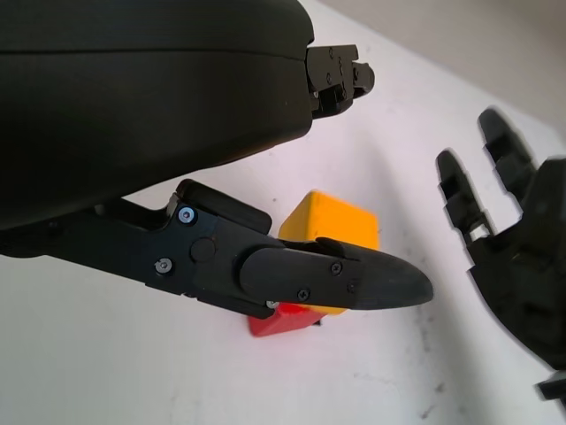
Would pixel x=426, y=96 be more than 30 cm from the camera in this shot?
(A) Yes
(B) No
A
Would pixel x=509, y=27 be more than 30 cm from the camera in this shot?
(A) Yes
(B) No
A
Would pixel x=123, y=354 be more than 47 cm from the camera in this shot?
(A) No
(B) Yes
A
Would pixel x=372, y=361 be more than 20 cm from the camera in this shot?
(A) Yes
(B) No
A
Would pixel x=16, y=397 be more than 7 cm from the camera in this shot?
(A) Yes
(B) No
A
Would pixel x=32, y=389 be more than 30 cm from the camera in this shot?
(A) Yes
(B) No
B
